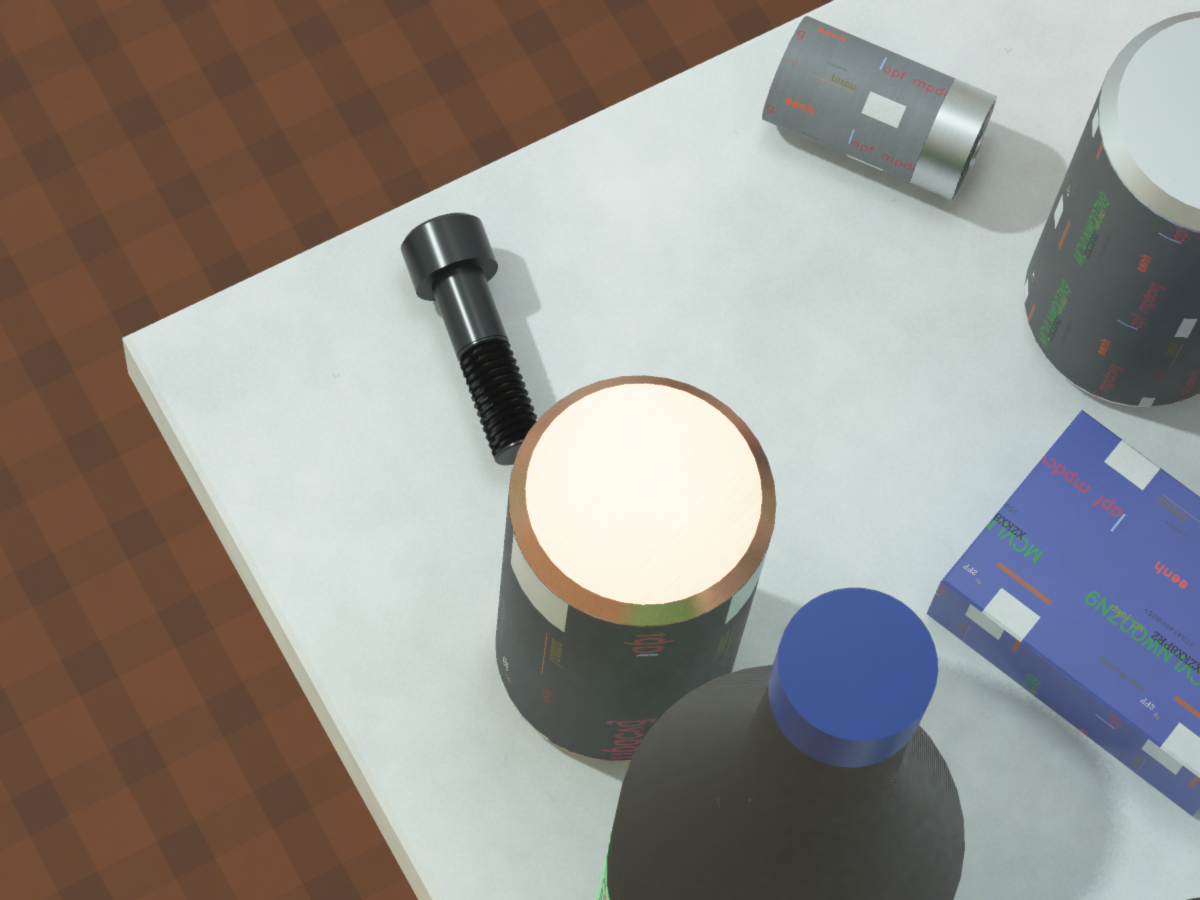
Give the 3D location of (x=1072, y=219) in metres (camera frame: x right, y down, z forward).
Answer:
(0.128, -0.062, 0.927)

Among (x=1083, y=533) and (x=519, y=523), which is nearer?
(x=519, y=523)

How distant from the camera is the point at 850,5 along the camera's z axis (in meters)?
1.033

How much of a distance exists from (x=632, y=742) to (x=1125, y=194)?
0.196 meters

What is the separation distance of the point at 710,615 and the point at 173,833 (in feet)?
3.135

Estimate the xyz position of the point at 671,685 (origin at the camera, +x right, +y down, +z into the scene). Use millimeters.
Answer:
(18, 60, 879)

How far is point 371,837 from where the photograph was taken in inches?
69.02

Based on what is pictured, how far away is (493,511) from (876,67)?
0.557 feet

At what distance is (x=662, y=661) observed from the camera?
85.8 cm

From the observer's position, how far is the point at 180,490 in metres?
1.818

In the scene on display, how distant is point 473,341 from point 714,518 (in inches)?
5.86

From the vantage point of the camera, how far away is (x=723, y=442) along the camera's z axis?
84.5 centimetres

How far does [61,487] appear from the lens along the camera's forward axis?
181.5cm

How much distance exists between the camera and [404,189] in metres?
1.891

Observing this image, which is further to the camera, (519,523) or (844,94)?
(844,94)

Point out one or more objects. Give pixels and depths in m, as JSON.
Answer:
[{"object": "bolt", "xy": [472, 323], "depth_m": 0.965}, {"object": "battery", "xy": [879, 107], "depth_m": 0.985}]

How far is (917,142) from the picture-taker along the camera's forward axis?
985mm
